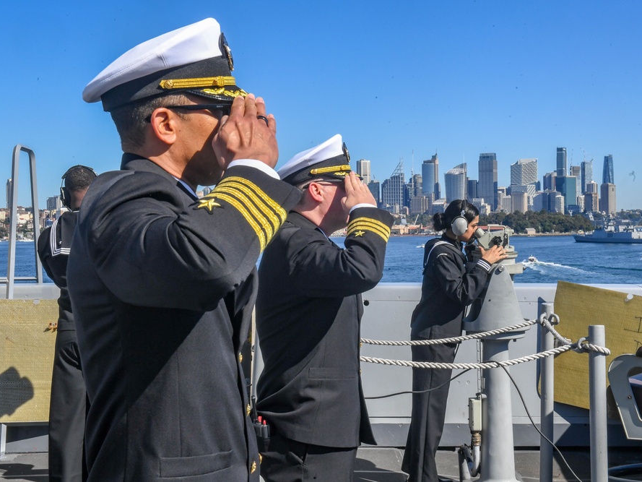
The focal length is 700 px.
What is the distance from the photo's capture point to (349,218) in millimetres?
2959

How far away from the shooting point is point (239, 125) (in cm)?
156

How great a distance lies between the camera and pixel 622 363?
373 cm

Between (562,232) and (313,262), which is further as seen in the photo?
(562,232)

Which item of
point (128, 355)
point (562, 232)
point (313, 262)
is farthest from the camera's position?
point (562, 232)

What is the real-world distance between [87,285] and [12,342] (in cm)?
438

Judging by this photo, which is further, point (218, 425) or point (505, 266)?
point (505, 266)

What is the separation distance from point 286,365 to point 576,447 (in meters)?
3.62

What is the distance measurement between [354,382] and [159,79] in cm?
161

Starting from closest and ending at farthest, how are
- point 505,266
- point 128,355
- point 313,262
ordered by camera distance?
1. point 128,355
2. point 313,262
3. point 505,266

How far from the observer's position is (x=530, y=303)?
216 inches

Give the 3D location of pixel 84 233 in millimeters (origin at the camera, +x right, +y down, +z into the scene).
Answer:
(-486, -16, 1442)

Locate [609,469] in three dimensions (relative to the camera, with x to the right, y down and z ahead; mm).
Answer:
(2020, 1600, 4845)

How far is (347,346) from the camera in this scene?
9.27ft

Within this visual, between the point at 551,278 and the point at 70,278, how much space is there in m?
41.7

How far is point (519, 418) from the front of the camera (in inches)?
216

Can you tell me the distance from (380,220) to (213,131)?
1.37 metres

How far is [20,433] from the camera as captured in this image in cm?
553

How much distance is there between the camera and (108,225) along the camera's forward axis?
54.5 inches

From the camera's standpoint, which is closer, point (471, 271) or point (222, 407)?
point (222, 407)

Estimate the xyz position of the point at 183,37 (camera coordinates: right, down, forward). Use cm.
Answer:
(-33, -48, 166)

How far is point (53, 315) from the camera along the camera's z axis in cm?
538

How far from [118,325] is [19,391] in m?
4.46
